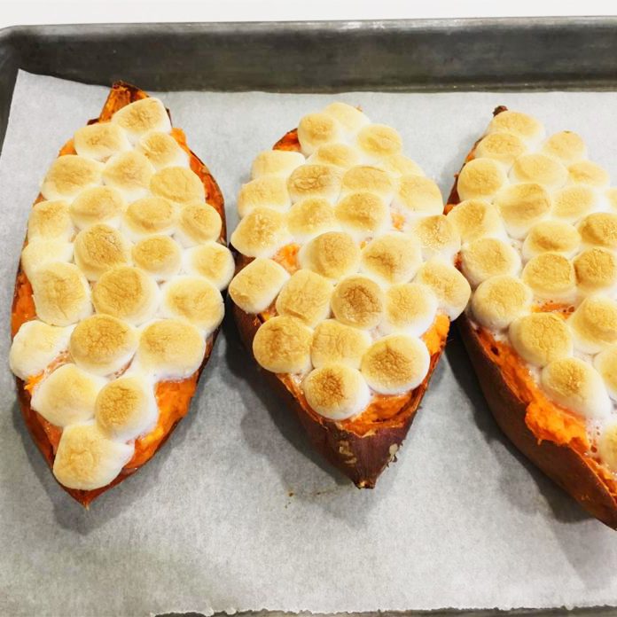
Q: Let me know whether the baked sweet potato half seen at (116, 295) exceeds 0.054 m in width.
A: yes
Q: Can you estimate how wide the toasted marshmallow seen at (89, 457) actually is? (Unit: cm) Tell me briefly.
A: The toasted marshmallow seen at (89, 457) measures 2.7 cm across.
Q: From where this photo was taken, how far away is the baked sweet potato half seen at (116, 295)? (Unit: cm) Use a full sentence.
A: Seen from the camera, the baked sweet potato half seen at (116, 295) lies at a depth of 33.6 cm.
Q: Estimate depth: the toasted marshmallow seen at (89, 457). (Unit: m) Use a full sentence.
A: The range from the camera to the toasted marshmallow seen at (89, 457) is 0.319 m.
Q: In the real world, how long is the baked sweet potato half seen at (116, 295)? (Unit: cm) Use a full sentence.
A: The real-world length of the baked sweet potato half seen at (116, 295) comes to approximately 14.9 cm.
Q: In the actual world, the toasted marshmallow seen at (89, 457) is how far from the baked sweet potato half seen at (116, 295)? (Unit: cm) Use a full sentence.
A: In the real scene, the toasted marshmallow seen at (89, 457) and the baked sweet potato half seen at (116, 295) are separated by 5.7 cm, point to point.
